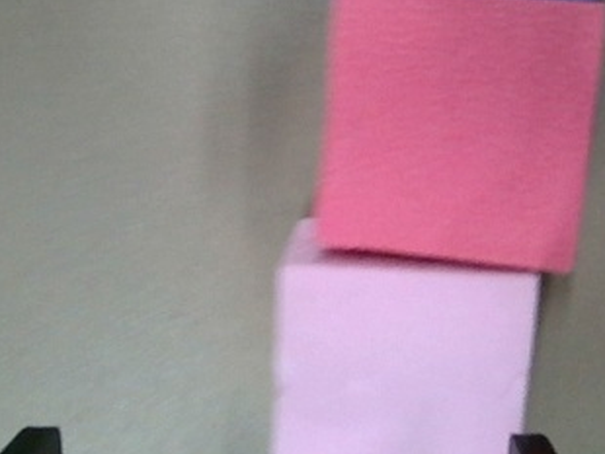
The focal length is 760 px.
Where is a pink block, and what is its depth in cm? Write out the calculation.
Pixel: (459, 92)
Edges: (326, 114), (591, 138)
Size in pixels = √((591 - 326)² + (138 - 114)²) = 266 px
Actual size ≈ 6.0 cm
Depth = focal length × actual size / size in pixels = 760 × 6.0 / 266 = 17.1 cm
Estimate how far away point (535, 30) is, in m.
0.167
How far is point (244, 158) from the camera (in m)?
0.230
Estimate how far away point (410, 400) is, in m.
0.177
